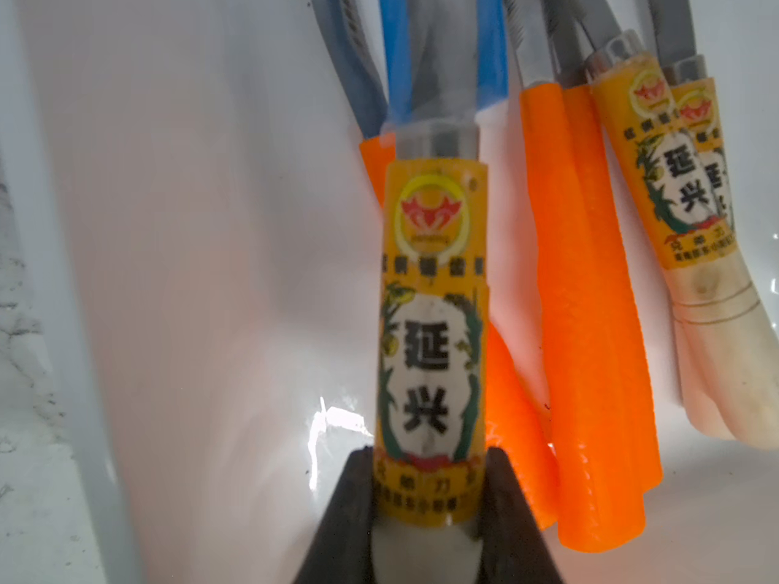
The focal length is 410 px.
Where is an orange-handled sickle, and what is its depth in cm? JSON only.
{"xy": [600, 521], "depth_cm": 14.1}
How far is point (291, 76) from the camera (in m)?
0.137
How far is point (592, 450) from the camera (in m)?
0.141
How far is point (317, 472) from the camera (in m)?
0.158
